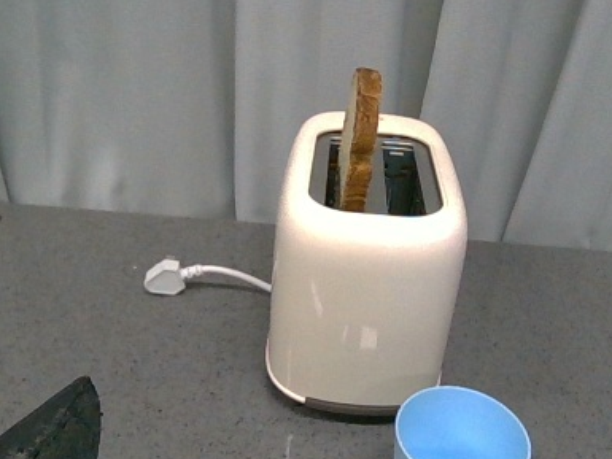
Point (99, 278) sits sixty-two centimetres from the camera.
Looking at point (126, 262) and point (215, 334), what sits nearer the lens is point (215, 334).
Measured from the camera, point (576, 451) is forty-six centimetres away.
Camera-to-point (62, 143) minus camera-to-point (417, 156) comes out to twenty-two centimetres.
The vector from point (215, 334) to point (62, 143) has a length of thirty-two centimetres.
